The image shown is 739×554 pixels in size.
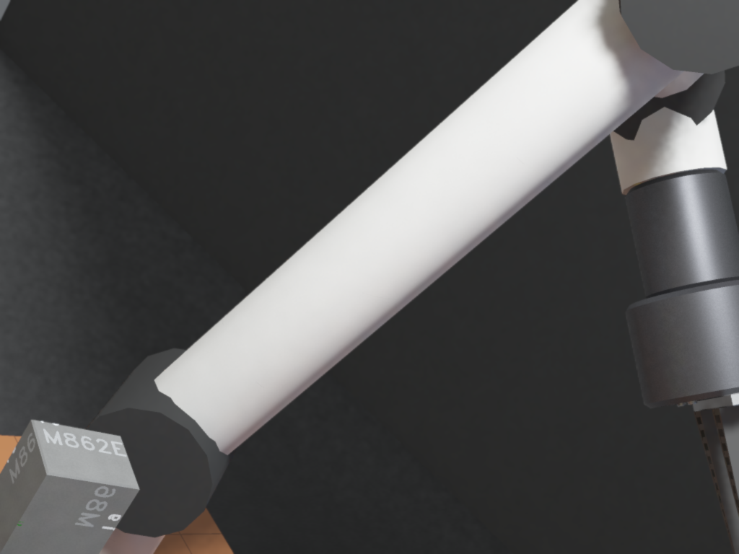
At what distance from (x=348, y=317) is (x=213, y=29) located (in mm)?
3004

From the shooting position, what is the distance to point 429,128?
315.2 cm

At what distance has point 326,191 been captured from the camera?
331.9 centimetres

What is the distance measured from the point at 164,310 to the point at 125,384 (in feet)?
8.079

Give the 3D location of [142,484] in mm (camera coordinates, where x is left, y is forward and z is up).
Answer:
(118, 648, -108)

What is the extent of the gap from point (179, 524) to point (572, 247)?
2.387 m

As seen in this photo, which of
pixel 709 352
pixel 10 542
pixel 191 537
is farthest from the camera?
pixel 191 537

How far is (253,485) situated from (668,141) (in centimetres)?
211.9

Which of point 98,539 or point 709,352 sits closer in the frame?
point 98,539

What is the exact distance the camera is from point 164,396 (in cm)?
65.1

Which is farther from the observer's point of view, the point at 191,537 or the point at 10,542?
the point at 191,537

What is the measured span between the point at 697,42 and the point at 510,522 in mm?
2633

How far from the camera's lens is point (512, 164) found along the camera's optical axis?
58.0cm

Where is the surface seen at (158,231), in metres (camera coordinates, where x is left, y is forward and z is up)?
(0.589, 3.471, 0.126)

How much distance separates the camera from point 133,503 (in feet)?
2.142

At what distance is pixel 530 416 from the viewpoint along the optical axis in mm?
3029

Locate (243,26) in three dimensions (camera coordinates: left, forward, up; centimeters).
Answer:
(34.9, 344.6, 69.5)

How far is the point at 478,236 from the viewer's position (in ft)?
1.984

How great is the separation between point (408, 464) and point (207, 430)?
8.326 ft

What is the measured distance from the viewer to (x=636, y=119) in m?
0.672

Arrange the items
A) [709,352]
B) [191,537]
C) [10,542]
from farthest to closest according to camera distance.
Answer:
[191,537] → [709,352] → [10,542]

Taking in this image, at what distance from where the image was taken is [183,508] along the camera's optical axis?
2.131 ft

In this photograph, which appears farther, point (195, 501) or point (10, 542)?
point (195, 501)
